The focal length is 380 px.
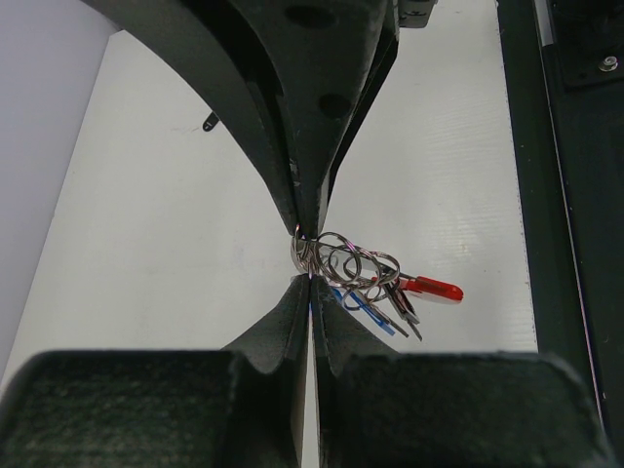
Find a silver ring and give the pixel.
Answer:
(343, 259)

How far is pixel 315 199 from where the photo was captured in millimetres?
127

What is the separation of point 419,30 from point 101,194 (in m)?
0.52

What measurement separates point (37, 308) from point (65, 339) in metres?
0.10

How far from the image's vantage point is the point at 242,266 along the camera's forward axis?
450mm

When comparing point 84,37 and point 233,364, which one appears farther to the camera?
point 84,37

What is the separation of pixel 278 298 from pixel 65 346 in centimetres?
34.0

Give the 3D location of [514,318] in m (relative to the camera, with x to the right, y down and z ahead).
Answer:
(0.169, 0.066, 0.320)

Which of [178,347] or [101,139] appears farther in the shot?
[101,139]

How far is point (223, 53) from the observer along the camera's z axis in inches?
2.90

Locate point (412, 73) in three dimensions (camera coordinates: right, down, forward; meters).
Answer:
(0.114, -0.193, 0.441)

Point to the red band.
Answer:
(434,289)

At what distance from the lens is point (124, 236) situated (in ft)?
1.81

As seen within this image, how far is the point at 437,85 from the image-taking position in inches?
16.63

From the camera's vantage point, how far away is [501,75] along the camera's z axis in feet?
1.30

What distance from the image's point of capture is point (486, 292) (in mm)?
335

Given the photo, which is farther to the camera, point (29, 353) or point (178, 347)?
point (29, 353)

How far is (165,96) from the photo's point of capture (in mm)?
621

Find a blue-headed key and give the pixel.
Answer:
(375, 316)

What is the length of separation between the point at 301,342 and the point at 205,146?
508 mm
